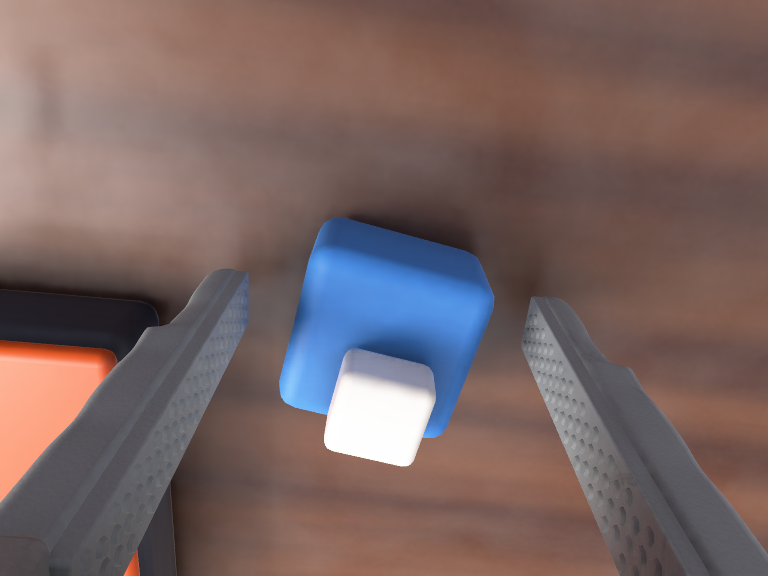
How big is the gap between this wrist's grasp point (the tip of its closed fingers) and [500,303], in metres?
0.039

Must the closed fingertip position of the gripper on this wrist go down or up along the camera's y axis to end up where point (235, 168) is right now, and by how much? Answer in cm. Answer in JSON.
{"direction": "up", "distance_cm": 4.1}

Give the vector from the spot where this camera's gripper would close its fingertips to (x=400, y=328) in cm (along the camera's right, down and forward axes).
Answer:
(0.3, 0.4, -2.0)

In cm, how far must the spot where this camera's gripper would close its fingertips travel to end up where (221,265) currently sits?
5.5

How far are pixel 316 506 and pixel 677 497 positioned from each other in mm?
154

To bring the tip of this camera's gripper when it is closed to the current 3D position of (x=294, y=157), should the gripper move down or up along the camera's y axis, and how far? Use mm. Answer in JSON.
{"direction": "up", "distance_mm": 44}

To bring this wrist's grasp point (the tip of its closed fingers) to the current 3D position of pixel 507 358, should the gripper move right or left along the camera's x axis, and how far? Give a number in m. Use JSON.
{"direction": "right", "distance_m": 0.040}

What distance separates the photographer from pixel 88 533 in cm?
7.7

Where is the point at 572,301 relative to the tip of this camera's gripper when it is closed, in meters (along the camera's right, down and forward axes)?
(0.059, -0.002, 0.015)

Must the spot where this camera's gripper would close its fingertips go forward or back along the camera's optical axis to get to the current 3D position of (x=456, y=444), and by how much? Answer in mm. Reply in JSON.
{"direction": "forward", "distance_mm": 38}

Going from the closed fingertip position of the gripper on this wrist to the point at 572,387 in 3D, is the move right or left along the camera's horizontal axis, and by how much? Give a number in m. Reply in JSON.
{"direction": "right", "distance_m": 0.040}

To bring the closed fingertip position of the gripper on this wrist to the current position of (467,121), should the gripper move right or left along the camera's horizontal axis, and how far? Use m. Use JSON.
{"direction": "right", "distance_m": 0.022}

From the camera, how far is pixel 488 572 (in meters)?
0.231

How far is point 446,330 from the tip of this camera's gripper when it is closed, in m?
0.025

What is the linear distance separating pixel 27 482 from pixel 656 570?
0.093 meters

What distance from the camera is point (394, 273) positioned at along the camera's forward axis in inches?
5.68

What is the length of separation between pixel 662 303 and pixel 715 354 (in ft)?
0.092

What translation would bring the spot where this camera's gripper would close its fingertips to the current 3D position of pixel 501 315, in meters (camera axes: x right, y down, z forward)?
(0.037, 0.003, 0.018)

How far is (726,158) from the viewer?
0.165 meters

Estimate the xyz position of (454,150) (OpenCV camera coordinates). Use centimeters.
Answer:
(2.0, -3.9, 16.5)
